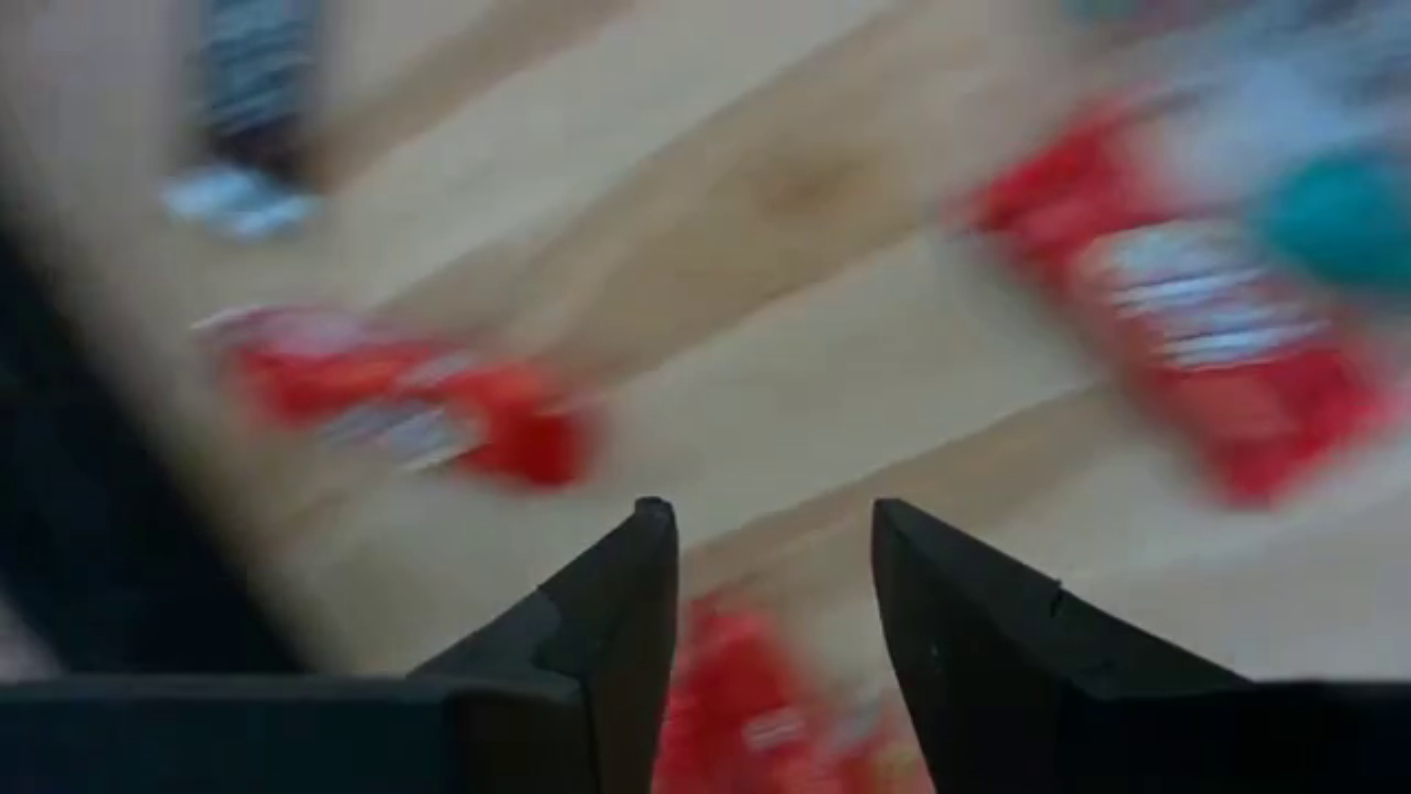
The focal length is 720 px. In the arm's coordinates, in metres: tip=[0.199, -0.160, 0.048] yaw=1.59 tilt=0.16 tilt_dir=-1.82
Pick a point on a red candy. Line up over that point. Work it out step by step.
Red candy: pixel (1237, 356)
Where the gripper would land: (795, 414)
Offset right in the image ≈ 0.083 m
Offset up in the image ≈ 0.019 m
Image right, in the arm's axes = (cos(yaw), sin(yaw)) = (cos(1.59), sin(1.59)) = (-0.019, 1.000)
Image up, in the arm's axes = (-sin(yaw), cos(yaw)) = (-1.000, -0.019)
Move = offset right * image right + offset up * image up = 0.083 * (-0.019, 1.000) + 0.019 * (-1.000, -0.019) = (-0.021, 0.083) m
Target = tip + move = (0.199, -0.160) + (-0.021, 0.083) = (0.178, -0.077) m
Length of the move = sqrt((-0.021)^2 + 0.083^2) = 0.086 m
Already lined up (within 0.02 m)? 0.086 >= 0.02, so no
